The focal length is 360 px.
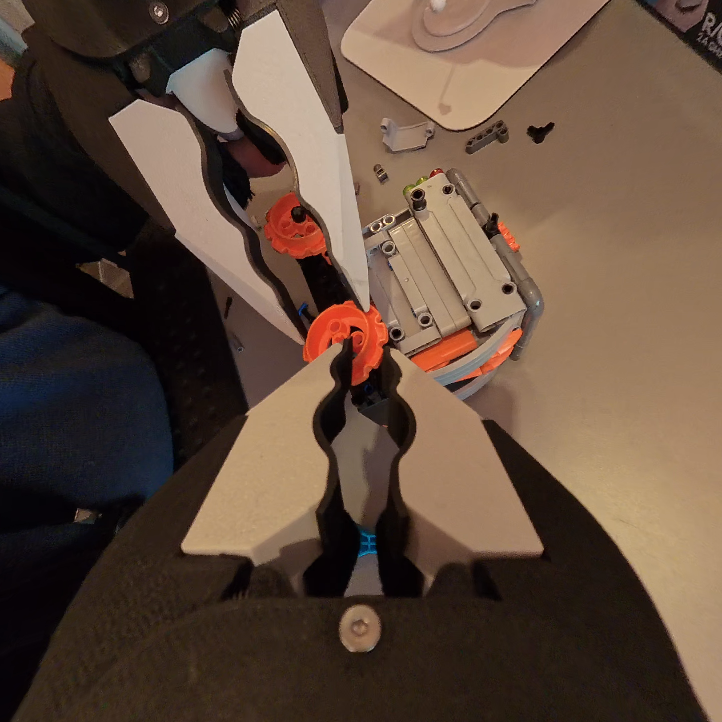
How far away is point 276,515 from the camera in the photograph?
6.7cm

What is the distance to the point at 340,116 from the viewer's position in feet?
0.437

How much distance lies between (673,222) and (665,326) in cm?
7.0

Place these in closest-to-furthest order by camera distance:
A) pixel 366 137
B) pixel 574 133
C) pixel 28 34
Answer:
pixel 28 34, pixel 574 133, pixel 366 137

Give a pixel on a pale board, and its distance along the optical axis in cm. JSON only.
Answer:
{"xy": [483, 42], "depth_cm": 33.0}

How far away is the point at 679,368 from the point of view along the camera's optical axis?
0.682 ft

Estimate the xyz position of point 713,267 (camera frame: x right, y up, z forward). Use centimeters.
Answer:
(21.0, 5.4, 21.5)

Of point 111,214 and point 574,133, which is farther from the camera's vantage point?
point 111,214

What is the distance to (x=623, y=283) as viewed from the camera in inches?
9.18

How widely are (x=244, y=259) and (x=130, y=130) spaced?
5.6 centimetres

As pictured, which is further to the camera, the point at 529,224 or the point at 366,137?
the point at 366,137

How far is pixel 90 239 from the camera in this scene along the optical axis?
1.146 feet

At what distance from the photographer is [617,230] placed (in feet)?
0.800

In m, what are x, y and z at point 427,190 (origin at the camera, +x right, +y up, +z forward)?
(0.036, 0.090, 0.199)

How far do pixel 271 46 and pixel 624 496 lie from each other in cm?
27.1

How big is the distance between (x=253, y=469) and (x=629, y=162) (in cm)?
31.4

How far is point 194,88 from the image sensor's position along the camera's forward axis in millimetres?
145

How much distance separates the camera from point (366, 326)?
6.03 inches
